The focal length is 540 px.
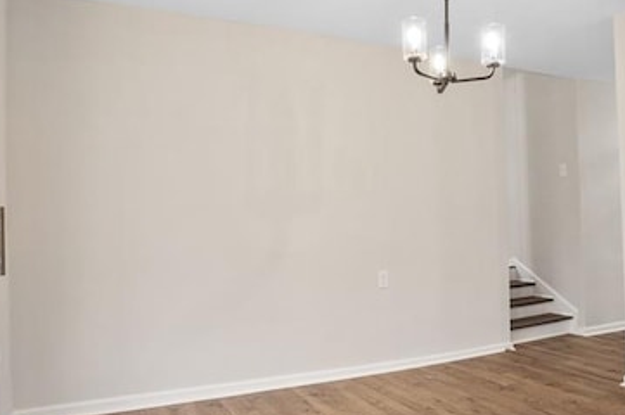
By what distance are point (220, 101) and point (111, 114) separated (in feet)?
2.30

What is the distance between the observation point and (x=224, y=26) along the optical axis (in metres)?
3.87

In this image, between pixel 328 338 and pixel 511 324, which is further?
pixel 511 324

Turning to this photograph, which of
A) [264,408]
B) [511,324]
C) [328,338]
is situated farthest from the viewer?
[511,324]

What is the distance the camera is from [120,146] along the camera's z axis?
3.59 metres

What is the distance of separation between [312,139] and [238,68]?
0.72m

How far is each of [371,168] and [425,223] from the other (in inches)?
26.3

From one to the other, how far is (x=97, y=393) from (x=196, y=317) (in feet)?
2.40

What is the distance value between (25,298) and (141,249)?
0.69m

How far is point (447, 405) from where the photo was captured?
3.30m

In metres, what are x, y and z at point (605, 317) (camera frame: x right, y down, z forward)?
(3.06, 1.15, 5.33)

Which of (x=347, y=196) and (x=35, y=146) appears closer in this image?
(x=35, y=146)

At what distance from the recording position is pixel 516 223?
5.92m

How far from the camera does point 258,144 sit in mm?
3899

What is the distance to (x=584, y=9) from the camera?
11.8 ft

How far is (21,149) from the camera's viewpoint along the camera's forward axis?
3407 millimetres

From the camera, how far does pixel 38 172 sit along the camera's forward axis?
11.3 feet

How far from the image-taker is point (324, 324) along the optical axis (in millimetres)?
4022

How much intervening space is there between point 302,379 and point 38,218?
6.65 ft

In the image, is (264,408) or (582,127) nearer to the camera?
(264,408)

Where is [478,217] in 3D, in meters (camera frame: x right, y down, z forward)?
(1.48, 0.09, 4.64)

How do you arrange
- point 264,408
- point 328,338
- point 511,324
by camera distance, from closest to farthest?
point 264,408 → point 328,338 → point 511,324

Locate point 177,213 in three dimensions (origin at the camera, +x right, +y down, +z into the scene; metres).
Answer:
(-0.88, 0.05, 3.68)
